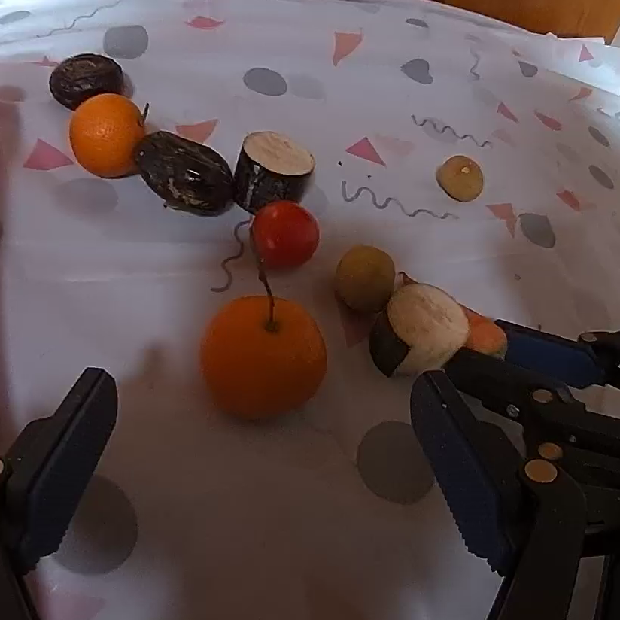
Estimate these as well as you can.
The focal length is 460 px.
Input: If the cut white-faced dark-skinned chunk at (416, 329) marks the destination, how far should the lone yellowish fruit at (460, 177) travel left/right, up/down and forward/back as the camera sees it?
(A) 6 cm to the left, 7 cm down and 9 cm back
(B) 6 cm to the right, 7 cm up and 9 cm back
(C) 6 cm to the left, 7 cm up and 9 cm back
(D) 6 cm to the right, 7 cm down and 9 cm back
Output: (A)
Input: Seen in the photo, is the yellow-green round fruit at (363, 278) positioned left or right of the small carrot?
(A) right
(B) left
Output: (B)
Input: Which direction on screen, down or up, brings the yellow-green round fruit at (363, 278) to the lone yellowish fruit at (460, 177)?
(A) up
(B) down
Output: (A)
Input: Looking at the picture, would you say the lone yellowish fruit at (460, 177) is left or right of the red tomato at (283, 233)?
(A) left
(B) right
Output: (B)
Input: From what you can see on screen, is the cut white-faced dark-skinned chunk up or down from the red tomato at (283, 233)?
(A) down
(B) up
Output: (A)
